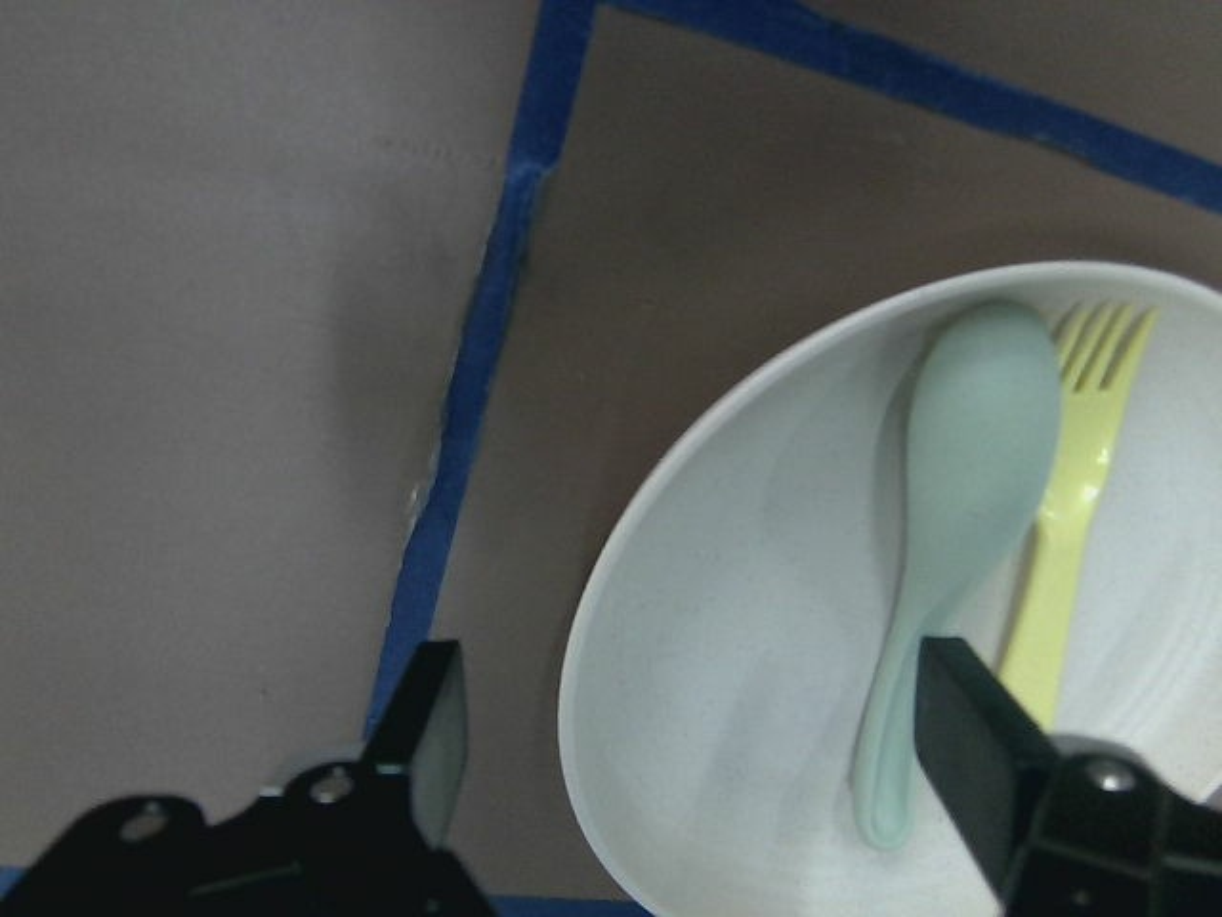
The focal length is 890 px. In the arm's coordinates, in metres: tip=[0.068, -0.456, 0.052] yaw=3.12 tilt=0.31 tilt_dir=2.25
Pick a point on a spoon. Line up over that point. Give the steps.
Spoon: at (953, 497)
Where the gripper would land: (643, 550)
Gap right in the image ≈ 0.069 m
Gap up in the image ≈ 0.009 m
Image right, in the arm's axes = (cos(yaw), sin(yaw)) = (cos(3.12), sin(3.12)) = (-1.000, 0.022)
Image up, in the arm's axes = (-sin(yaw), cos(yaw)) = (-0.022, -1.000)
Move = gap right * image right + gap up * image up = 0.069 * (-1.000, 0.022) + 0.009 * (-0.022, -1.000) = (-0.069, -0.007) m
Goal = tip + move = (0.068, -0.456) + (-0.069, -0.007) = (-0.001, -0.463) m
Distance to move = sqrt((-0.069)^2 + (-0.007)^2) = 0.069 m
Lined up already (within 0.02 m)? 0.069 >= 0.02, so no
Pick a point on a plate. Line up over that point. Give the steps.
Plate: at (743, 633)
Where the gripper would land: (643, 550)
Gap right in the image ≈ 0.029 m
Gap up in the image ≈ -0.037 m
Image right, in the arm's axes = (cos(yaw), sin(yaw)) = (cos(3.12), sin(3.12)) = (-1.000, 0.022)
Image up, in the arm's axes = (-sin(yaw), cos(yaw)) = (-0.022, -1.000)
Move = gap right * image right + gap up * image up = 0.029 * (-1.000, 0.022) + (-0.037) * (-0.022, -1.000) = (-0.028, 0.038) m
Goal = tip + move = (0.068, -0.456) + (-0.028, 0.038) = (0.040, -0.418) m
Distance to move = sqrt((-0.028)^2 + 0.038^2) = 0.047 m
Lined up already (within 0.02 m)? 0.047 >= 0.02, so no
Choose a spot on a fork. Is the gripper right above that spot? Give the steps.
Fork: at (1070, 516)
Where the gripper would land: (643, 550)
Gap right in the image ≈ 0.107 m
Gap up in the image ≈ -0.007 m, after correcting for the viewing angle (in raw pixels, the point is above the landing spot)
Image right, in the arm's axes = (cos(yaw), sin(yaw)) = (cos(3.12), sin(3.12)) = (-1.000, 0.022)
Image up, in the arm's axes = (-sin(yaw), cos(yaw)) = (-0.022, -1.000)
Move = gap right * image right + gap up * image up = 0.107 * (-1.000, 0.022) + (-0.007) * (-0.022, -1.000) = (-0.107, 0.009) m
Goal = tip + move = (0.068, -0.456) + (-0.107, 0.009) = (-0.039, -0.447) m
Distance to move = sqrt((-0.107)^2 + 0.009^2) = 0.107 m
Lined up (within 0.02 m)? 0.107 >= 0.02, so no
